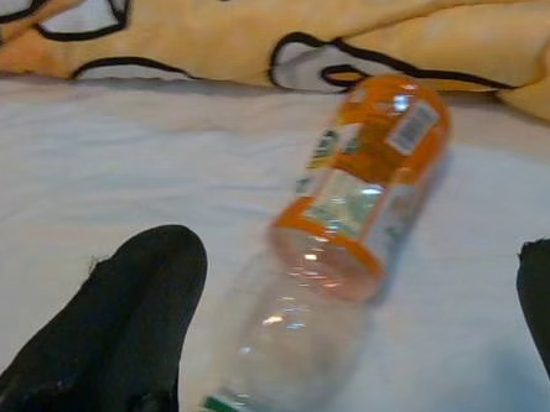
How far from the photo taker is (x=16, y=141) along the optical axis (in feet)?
1.182

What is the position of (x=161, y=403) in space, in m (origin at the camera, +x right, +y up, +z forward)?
(-0.017, -0.030, 0.079)

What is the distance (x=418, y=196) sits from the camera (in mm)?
222

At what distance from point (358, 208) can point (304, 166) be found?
8.5 centimetres

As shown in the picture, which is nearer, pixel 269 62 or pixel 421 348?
pixel 421 348

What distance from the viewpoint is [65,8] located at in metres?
0.359

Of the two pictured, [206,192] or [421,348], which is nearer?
[421,348]

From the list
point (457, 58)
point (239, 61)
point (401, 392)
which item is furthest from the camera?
point (239, 61)

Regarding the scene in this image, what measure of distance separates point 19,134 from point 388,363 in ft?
0.963

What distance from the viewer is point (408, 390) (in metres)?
0.205

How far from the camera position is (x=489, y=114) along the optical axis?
26.9cm

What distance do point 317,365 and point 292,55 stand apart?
170 millimetres

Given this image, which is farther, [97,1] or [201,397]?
[97,1]

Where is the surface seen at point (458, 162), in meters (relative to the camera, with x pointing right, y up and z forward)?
(0.096, 0.022, 0.258)

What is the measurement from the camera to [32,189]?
0.328m

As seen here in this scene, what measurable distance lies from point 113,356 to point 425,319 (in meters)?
0.180

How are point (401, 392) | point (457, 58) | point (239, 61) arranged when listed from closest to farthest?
point (401, 392) → point (457, 58) → point (239, 61)

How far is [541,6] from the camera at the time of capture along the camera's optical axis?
244mm

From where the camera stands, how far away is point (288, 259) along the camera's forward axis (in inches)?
8.24

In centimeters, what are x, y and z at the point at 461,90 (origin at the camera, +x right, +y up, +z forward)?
(10.1, 6.2, 26.8)

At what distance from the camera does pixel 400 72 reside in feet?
0.881

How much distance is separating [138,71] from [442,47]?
0.646 ft

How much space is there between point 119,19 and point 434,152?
0.227 metres
